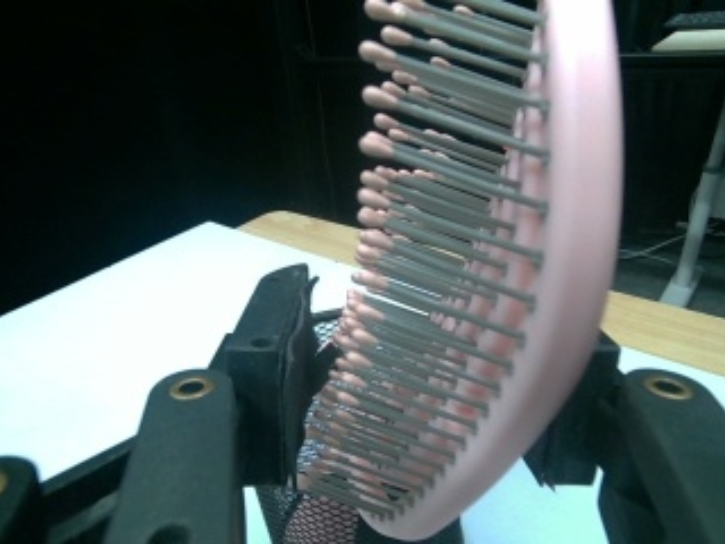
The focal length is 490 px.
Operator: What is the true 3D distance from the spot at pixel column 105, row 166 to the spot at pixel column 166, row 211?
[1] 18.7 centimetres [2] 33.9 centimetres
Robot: 1
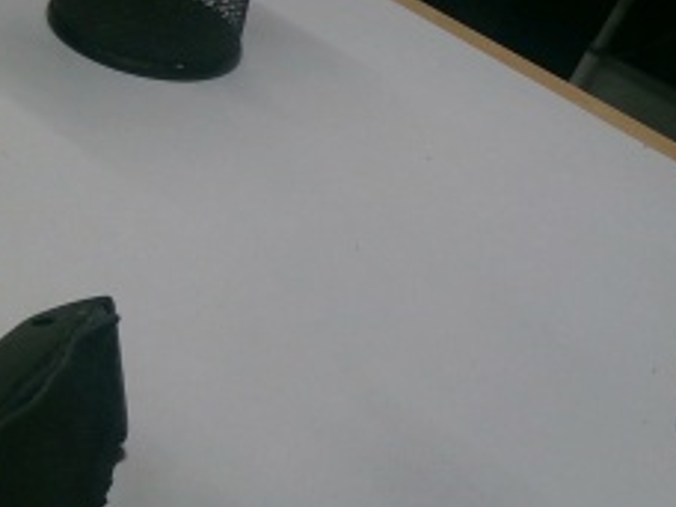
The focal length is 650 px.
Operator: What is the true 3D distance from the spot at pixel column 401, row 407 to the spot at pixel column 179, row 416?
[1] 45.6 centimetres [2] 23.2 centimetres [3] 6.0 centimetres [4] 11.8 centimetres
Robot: 3
